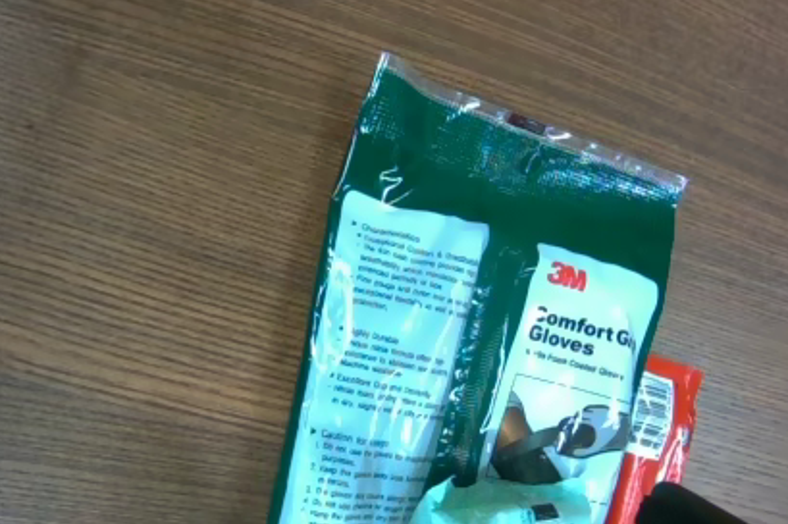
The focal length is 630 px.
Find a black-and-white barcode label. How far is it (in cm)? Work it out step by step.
Pixel: (656, 390)
Edges: (645, 458), (658, 376)
Apparent size = sqrt((658 - 645)**2 + (458 - 376)**2) = 83 px
True size ~ 3.2 cm
Distance from the camera = focal length * true size / apparent size = 630 * 3.2 / 83 = 24.3 cm
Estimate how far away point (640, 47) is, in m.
0.249
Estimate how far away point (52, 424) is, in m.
0.191
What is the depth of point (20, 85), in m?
0.188
